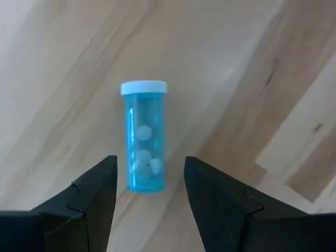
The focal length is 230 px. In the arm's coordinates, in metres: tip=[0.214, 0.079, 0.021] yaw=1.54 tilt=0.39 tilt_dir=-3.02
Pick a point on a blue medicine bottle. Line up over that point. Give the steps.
Blue medicine bottle: pixel (145, 137)
Spot straight below the gripper: (154, 162)
Offset right in the image ≈ -0.005 m
Offset up in the image ≈ 0.015 m
Image right, in the arm's axes = (cos(yaw), sin(yaw)) = (cos(1.54), sin(1.54)) = (0.031, 1.000)
Image up, in the arm's axes = (-sin(yaw), cos(yaw)) = (-1.000, 0.031)
Move = offset right · image right + offset up · image up = -0.005 · (0.031, 1.000) + 0.015 · (-1.000, 0.031) = (-0.015, -0.005) m
Goal = tip + move = (0.214, 0.079) + (-0.015, -0.005) = (0.199, 0.074) m
Length of the move = √((-0.015)² + (-0.005)²) = 0.016 m
Lined up to begin with (within 0.02 m)? 0.016 < 0.02, so yes
